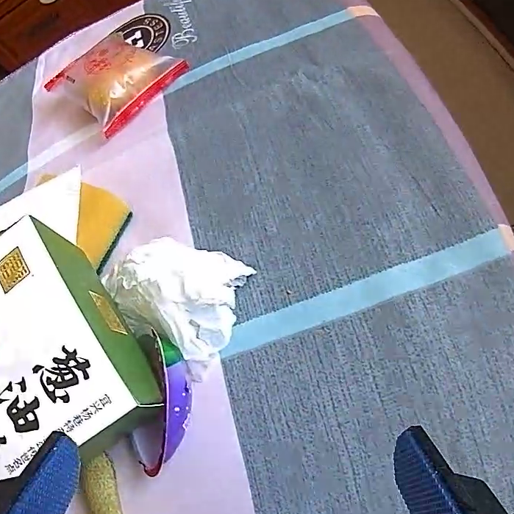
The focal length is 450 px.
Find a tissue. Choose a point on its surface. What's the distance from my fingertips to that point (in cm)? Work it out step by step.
Where the fingertips would meet: at (240, 441), depth ≈ 12.9 cm
Tissue: at (179, 288), depth ≈ 20.3 cm
Ahead = object depth - fingertip depth = 20.3 - 12.9 = 7.4 cm
Right of the fingertips ≈ -2.7 cm
Down from the fingertips ≈ -4.9 cm
Distance = √(ahead² + right² + down²) = √(7.4² + (-2.7)² + (-4.9)²) = 9.3 cm
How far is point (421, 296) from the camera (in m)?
0.203
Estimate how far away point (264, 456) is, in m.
0.207
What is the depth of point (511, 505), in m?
0.159
